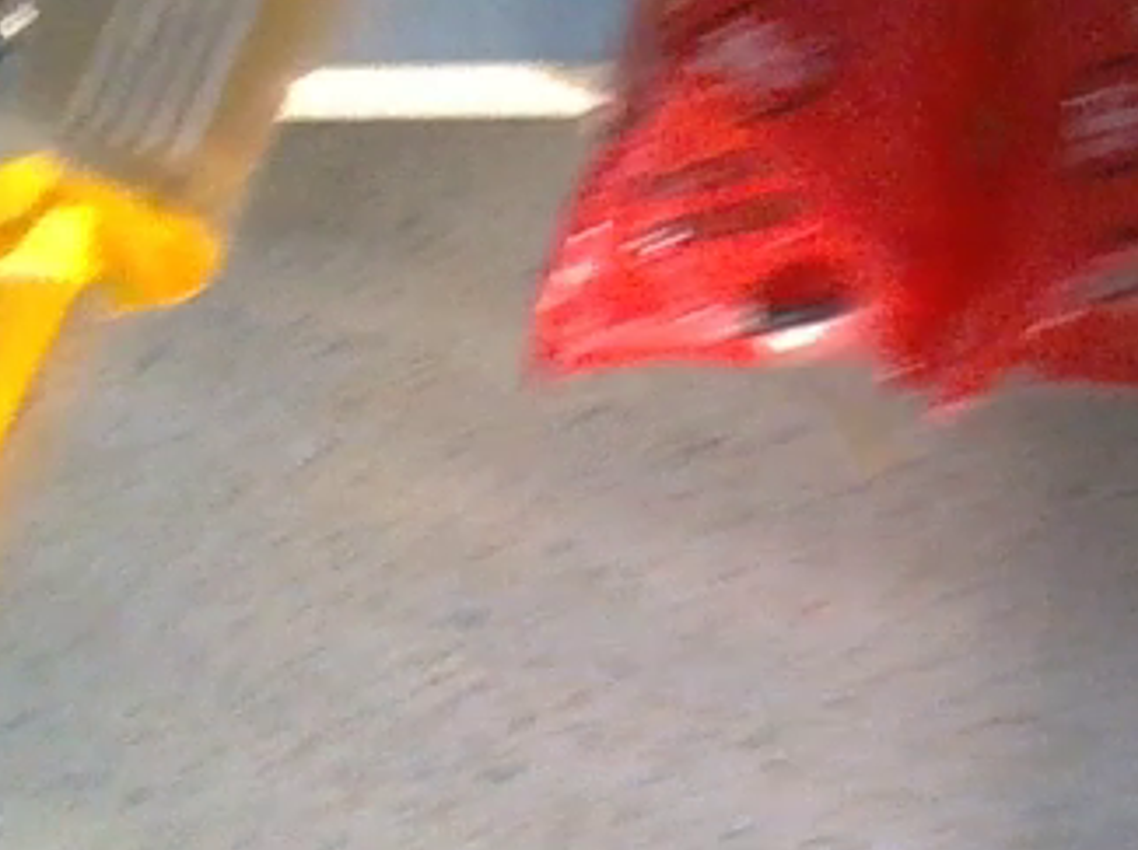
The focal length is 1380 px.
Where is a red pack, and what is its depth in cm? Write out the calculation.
Pixel: (768, 211)
Edges: (621, 84), (980, 145)
Size in the image = √((980 - 621)² + (145 - 84)²) = 364 px
Physical size ≈ 5.9 cm
Distance = focal length × physical size / size in the image = 1380 × 5.9 / 364 = 22.4 cm
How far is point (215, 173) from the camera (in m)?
0.284
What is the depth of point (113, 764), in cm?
34.4
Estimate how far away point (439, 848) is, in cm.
30.7
